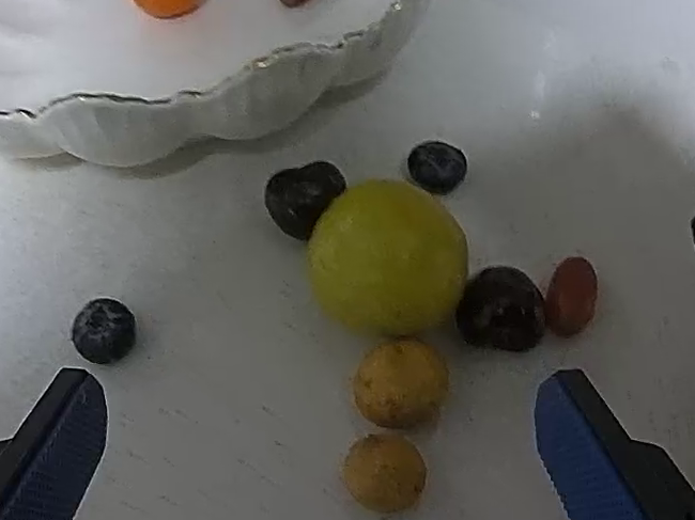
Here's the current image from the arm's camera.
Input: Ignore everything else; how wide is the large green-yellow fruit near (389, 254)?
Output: Approximately 4.6 cm.
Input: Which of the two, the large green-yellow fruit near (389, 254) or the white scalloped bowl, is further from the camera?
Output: The white scalloped bowl.
